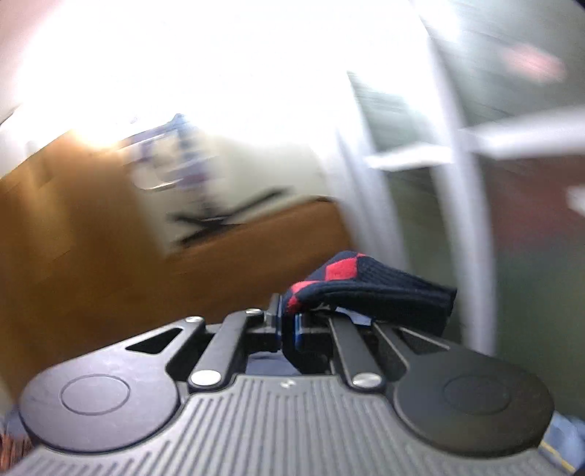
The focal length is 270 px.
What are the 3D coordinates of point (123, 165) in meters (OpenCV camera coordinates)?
(-0.327, -0.152, 0.419)

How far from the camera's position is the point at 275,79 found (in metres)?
0.47

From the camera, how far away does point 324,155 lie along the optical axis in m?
0.49

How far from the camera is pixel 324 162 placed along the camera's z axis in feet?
1.63

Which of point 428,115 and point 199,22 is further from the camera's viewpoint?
point 199,22

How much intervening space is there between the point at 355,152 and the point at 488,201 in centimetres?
24.9

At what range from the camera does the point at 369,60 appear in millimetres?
329

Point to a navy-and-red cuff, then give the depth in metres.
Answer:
(369,293), 0.091 metres

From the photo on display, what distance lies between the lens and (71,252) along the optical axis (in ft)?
1.29

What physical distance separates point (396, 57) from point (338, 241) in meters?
0.35

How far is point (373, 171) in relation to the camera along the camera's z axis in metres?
0.44

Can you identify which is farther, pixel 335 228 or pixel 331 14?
pixel 335 228

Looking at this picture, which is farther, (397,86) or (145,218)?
(145,218)

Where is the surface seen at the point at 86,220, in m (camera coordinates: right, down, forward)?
(-0.400, -0.050, 0.401)

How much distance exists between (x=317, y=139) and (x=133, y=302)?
46.3 cm

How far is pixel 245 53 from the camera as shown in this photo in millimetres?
443

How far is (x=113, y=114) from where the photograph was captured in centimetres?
39.5

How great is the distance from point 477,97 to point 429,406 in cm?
30.9
